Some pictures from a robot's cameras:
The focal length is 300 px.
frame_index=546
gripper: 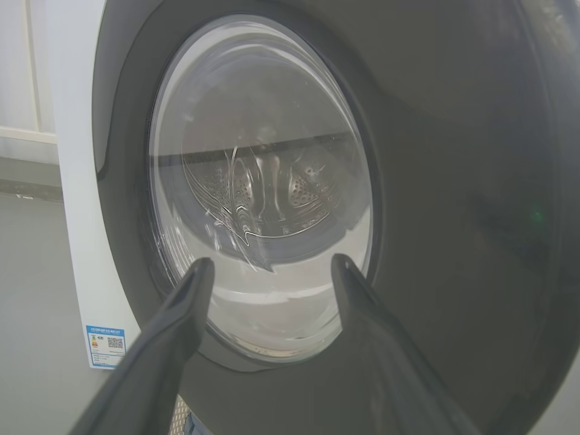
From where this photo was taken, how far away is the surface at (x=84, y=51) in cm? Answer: 35.1
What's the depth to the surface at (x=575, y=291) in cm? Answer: 10.8
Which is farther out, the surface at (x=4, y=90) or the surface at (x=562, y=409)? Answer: surface at (x=4, y=90)
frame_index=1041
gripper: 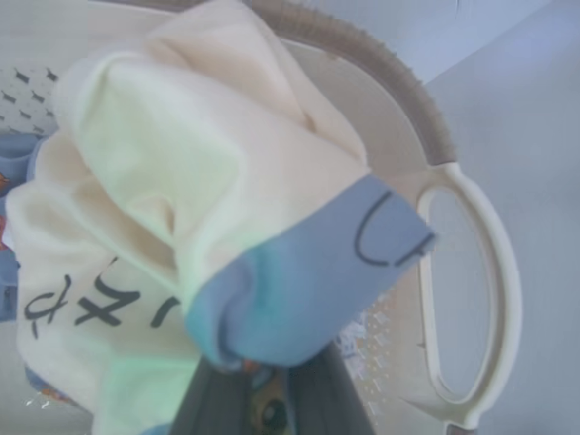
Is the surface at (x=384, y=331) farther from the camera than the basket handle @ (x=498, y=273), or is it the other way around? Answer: surface at (x=384, y=331)
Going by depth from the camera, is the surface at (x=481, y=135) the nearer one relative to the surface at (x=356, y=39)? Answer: no
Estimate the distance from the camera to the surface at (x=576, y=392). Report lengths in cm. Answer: 35.6
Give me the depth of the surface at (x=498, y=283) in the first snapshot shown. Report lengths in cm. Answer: 12.4
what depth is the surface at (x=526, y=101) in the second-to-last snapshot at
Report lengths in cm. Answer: 11.5
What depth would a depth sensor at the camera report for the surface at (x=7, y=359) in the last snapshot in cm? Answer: 18.5
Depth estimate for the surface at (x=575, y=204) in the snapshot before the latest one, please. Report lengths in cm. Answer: 10.9
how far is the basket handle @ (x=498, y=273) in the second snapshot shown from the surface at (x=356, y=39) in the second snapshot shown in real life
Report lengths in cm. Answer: 11.6
